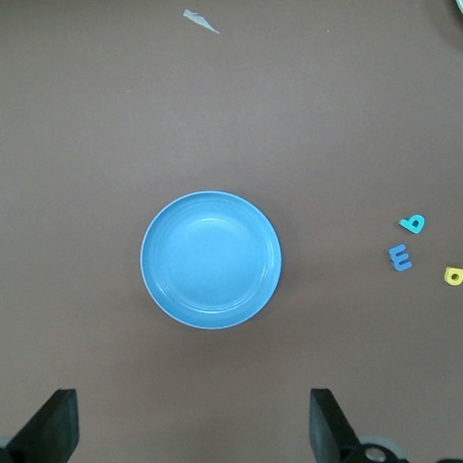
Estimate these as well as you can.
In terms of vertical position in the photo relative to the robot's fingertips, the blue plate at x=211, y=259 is further up.
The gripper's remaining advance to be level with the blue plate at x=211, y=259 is 41.3 centimeters.
